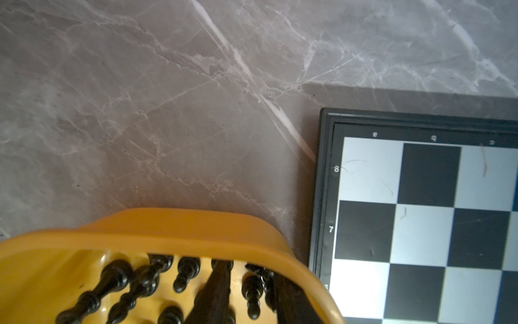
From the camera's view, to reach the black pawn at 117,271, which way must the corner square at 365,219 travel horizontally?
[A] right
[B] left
[B] left
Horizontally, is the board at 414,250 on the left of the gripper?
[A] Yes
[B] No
[B] No
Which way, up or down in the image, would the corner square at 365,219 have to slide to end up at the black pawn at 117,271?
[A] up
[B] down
[B] down
